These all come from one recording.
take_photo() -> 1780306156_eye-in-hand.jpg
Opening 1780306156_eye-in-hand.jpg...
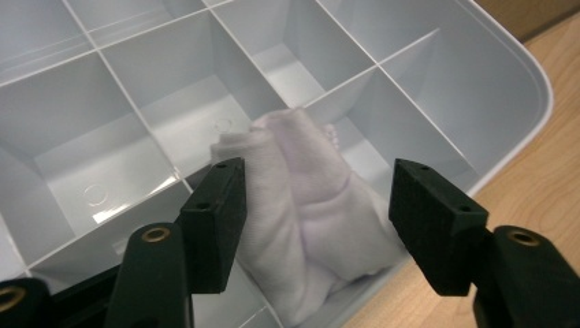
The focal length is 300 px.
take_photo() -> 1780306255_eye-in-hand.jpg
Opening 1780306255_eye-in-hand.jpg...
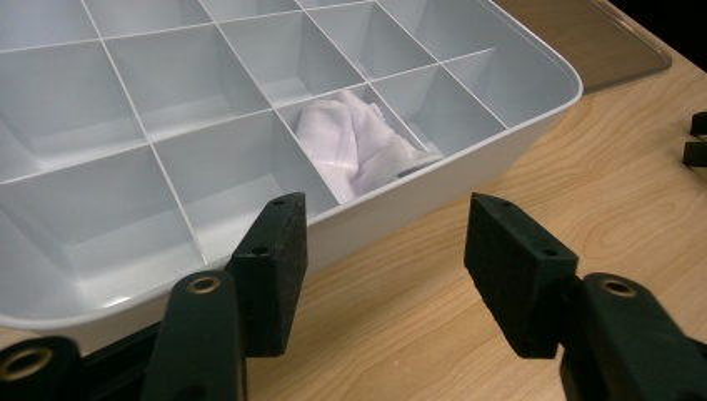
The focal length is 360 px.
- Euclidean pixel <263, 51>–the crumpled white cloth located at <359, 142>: 11.8 cm.
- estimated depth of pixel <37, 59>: 20.4 cm.
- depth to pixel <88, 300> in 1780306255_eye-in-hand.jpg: 19.2 cm.
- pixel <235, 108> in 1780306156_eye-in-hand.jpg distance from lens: 25.2 cm.
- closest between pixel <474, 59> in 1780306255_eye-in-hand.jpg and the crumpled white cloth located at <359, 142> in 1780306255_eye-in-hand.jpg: The crumpled white cloth located at <359, 142> in 1780306255_eye-in-hand.jpg.
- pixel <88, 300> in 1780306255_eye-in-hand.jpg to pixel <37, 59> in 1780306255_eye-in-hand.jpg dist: 13.9 cm.
